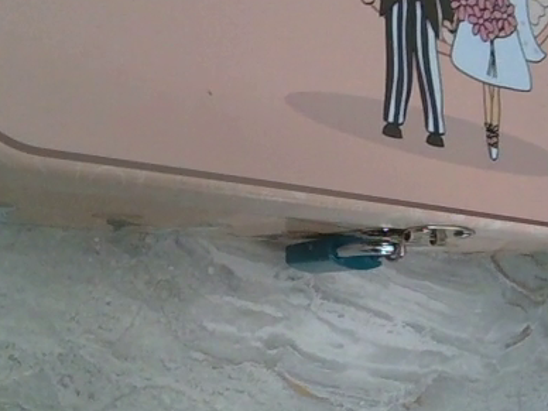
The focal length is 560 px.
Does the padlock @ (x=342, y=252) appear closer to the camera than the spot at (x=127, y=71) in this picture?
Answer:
No.
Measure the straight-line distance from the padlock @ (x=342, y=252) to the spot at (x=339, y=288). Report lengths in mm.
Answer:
~53 millimeters.
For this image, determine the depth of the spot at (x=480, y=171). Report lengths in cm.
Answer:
~15.3 centimeters.
